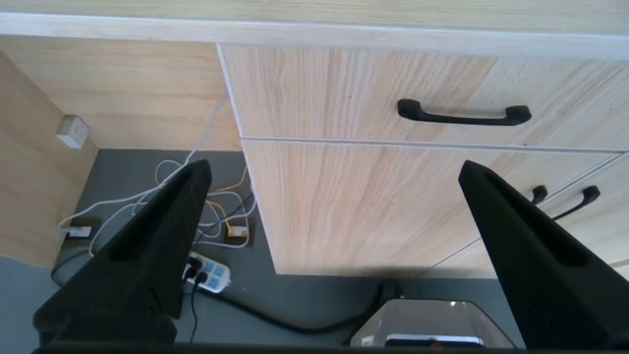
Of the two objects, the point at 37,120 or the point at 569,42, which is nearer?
the point at 569,42

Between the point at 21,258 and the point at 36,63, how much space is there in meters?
0.572

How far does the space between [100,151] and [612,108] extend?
57.90 inches

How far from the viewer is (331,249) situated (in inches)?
31.88

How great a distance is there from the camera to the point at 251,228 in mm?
1168

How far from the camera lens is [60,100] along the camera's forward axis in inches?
41.35

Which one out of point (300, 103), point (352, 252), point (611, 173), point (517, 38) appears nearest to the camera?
point (517, 38)

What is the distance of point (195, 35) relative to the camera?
10.97 inches

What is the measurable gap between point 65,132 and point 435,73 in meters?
1.224

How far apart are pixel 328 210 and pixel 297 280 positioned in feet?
1.935

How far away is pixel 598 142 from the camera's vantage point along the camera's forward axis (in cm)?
39.5

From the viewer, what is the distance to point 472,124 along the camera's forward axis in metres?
0.346

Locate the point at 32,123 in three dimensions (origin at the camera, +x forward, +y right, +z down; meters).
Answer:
(0.990, -0.853, -0.177)

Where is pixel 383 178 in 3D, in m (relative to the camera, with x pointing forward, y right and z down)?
(0.486, 0.106, -0.004)

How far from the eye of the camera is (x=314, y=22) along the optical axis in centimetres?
26.3

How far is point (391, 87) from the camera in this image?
0.320 meters

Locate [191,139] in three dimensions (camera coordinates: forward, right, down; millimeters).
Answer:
(1223, -457, -159)

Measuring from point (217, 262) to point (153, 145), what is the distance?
0.528 meters

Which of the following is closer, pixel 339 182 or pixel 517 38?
pixel 517 38

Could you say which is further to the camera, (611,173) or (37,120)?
(37,120)

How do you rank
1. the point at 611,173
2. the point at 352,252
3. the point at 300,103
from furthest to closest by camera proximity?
the point at 352,252 → the point at 611,173 → the point at 300,103

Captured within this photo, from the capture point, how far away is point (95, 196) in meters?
1.184

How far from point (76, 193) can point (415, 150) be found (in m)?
1.230
